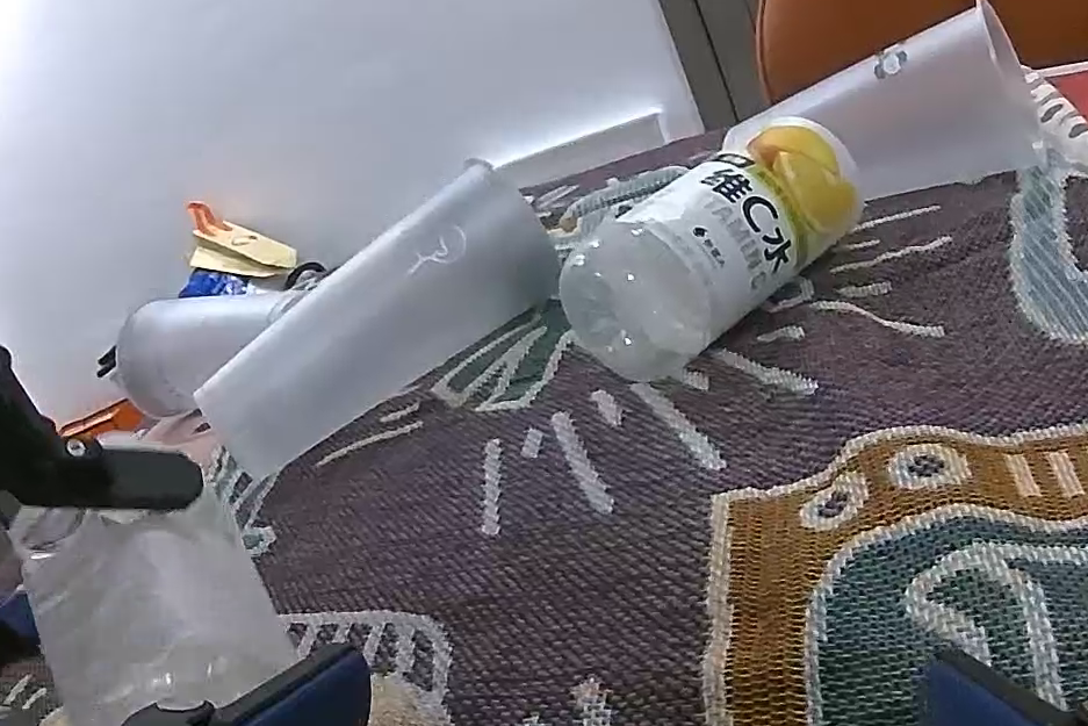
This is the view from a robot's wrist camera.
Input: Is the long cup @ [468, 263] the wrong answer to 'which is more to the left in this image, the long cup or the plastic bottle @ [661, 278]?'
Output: no
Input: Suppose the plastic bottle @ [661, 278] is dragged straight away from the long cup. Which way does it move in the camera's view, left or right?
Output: right
